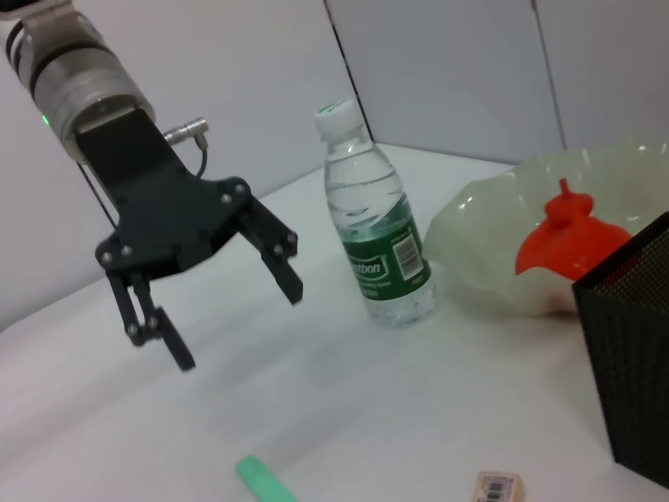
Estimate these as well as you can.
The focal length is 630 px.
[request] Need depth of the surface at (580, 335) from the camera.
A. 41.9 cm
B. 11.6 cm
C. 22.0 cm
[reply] A
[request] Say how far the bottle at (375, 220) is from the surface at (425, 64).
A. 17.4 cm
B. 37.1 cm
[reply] B
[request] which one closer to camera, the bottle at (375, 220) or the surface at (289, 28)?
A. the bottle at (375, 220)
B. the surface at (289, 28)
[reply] A
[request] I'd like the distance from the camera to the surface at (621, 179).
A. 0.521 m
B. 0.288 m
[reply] A
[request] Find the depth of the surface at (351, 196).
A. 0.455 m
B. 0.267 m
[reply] A
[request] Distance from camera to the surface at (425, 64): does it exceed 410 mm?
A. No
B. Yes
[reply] B
